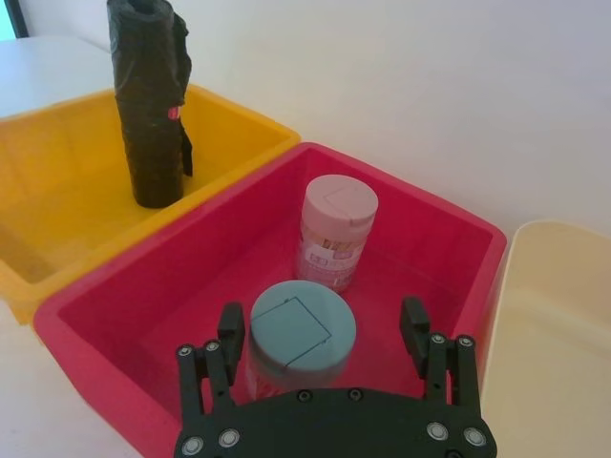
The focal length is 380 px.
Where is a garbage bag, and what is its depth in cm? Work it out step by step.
Location: (151, 62)
Edges: (117, 105), (184, 99)
Apparent size = √((184 − 117)² + (105 − 99)²) = 67 px
Real size ≈ 4.7 cm
Distance from the camera = focal length × real size / apparent size = 380 × 4.7 / 67 = 26.7 cm
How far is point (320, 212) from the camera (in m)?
0.239
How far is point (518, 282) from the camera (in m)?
0.311
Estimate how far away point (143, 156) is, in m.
0.297
